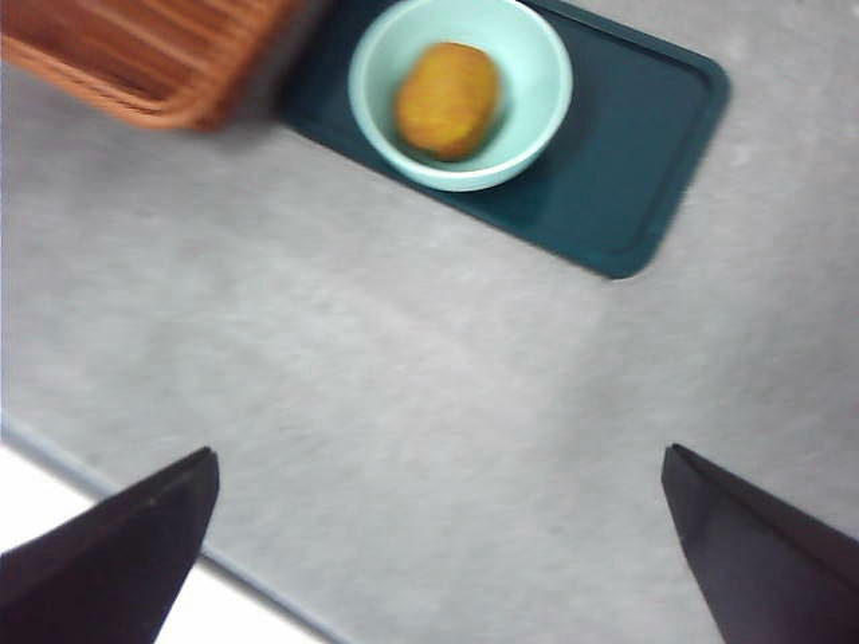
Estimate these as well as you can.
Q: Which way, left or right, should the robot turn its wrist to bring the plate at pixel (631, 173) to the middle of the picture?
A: Right
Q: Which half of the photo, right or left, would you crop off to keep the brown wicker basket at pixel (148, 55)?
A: Right
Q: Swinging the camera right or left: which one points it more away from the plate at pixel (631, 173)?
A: Left
